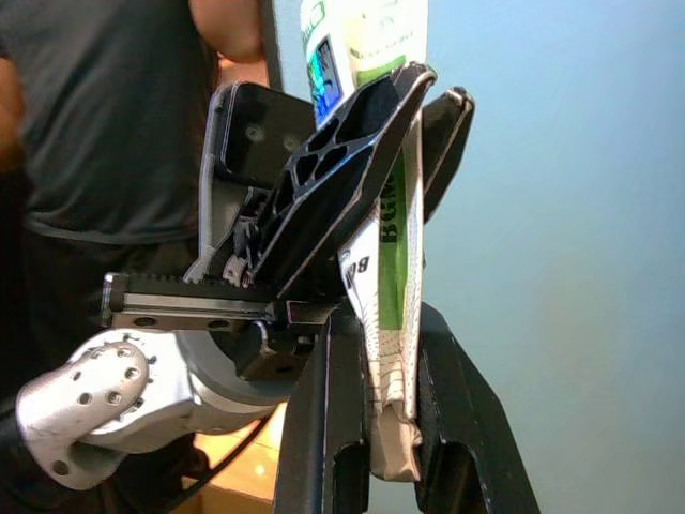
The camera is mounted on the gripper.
Would you say the tube located at (387, 322) lies more than 10 centimetres from where the camera is? Answer yes or no.
no
distance from camera to the spot at (547, 76) (cm)?
37.0 centimetres
Report the depth value at the dark shirt located at (106, 118). (Unit: cm)
64.6 centimetres
Is it more than 20 centimetres from the camera to the spot at (404, 111)? Answer yes or no.
no
I'd like to know the distance between the tube located at (387, 322) and the dark shirt located at (106, 118). (Unit: cm)
70.3 centimetres
How far from the camera would you say the spot at (428, 328) is (cm)?
8.2 centimetres
